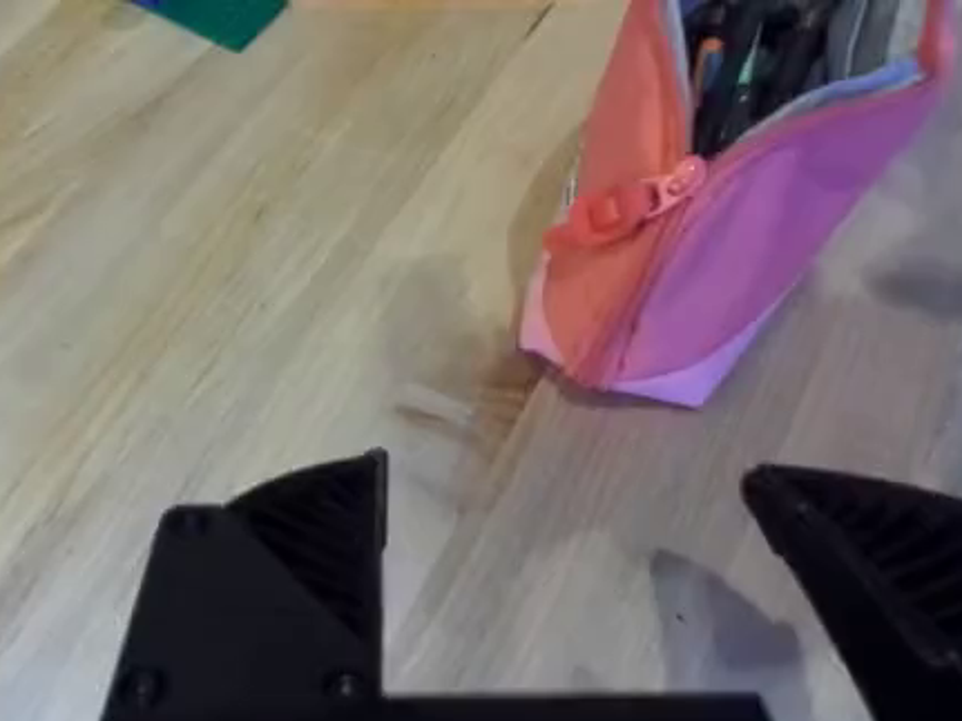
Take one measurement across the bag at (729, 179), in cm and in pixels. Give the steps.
Actual size ≈ 9.9 cm
Edge pixels: (587, 128), (841, 219)
Apparent size = √((841 - 587)² + (219 - 128)²) = 270 px
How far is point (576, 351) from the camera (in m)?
0.290
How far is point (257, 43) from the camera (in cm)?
41.1
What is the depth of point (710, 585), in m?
0.284
